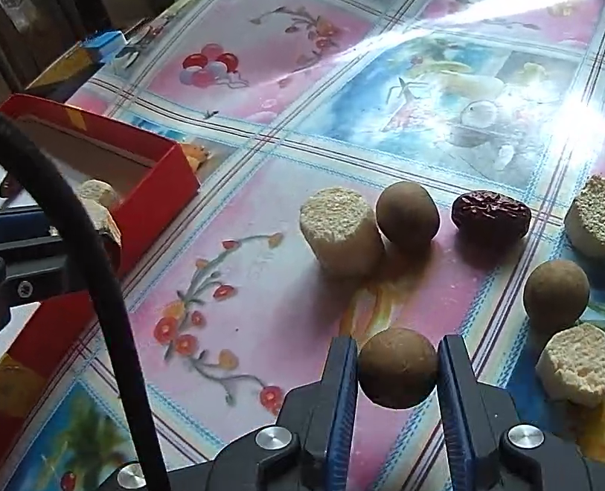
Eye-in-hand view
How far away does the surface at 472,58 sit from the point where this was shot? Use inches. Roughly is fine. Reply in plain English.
Seen from the camera, the surface at 472,58 lies at a depth of 10 inches.
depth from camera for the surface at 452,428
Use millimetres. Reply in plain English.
The surface at 452,428 appears at a camera distance of 87 millimetres.
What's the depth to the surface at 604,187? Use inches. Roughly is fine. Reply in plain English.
The camera sees the surface at 604,187 at a depth of 6 inches.
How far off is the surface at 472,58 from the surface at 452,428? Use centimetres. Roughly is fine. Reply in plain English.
Going straight from the surface at 452,428 to the surface at 472,58 covers 24 centimetres.
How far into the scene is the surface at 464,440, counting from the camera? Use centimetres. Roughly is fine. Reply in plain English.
The surface at 464,440 lies at roughly 8 centimetres from the camera.
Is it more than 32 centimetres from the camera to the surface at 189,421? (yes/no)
No.
